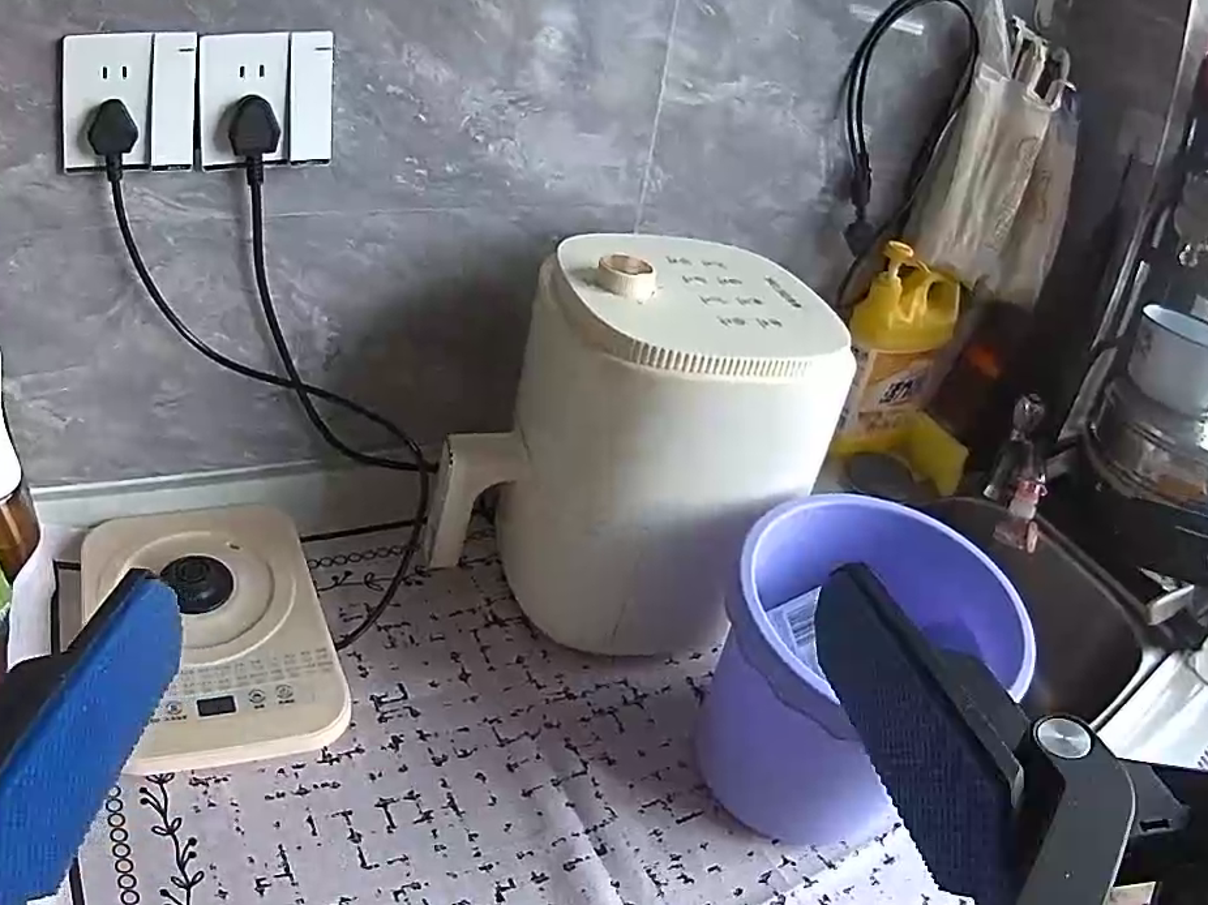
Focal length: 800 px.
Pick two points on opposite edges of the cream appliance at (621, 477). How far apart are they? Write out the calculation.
True size ≈ 31.6 cm
Edge pixels: (539, 629), (744, 251)
Apparent size = sqrt((744 - 539)^2 + (629 - 251)^2) = 430 px
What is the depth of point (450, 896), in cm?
38.0
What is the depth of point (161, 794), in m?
0.406
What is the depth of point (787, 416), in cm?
46.3
